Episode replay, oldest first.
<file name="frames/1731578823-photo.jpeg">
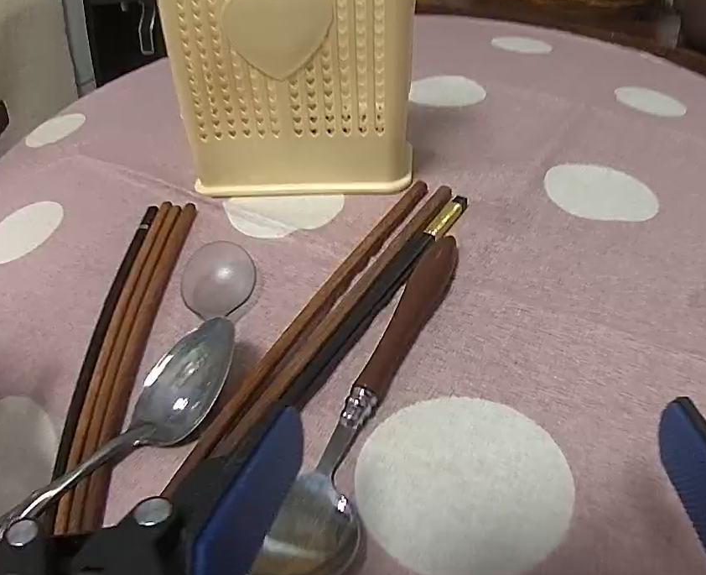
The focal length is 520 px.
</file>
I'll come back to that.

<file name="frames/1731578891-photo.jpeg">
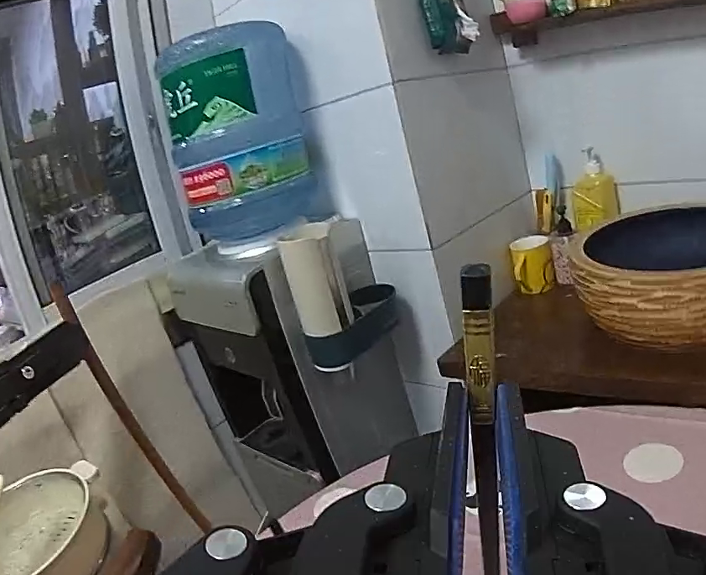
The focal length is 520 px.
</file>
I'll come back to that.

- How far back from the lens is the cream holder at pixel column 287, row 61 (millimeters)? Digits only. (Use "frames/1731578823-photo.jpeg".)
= 243
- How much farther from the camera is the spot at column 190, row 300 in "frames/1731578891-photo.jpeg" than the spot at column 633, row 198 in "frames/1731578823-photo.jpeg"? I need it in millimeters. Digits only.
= 710
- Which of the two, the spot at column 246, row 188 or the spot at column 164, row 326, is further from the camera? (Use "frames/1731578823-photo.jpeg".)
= spot at column 246, row 188
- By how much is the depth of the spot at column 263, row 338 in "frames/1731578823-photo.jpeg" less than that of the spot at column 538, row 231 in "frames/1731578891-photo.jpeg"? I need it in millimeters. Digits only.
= 898
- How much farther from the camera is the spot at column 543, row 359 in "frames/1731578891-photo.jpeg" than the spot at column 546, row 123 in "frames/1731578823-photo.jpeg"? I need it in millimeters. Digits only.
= 432
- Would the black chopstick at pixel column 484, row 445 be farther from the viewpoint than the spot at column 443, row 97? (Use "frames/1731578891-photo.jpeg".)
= Nope
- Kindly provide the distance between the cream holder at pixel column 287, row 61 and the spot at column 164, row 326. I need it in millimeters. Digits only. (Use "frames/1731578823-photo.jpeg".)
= 140
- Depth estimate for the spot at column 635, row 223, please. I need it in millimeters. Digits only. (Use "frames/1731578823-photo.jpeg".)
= 249
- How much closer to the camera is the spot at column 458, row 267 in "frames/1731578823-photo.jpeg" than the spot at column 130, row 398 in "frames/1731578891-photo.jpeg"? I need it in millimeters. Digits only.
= 771
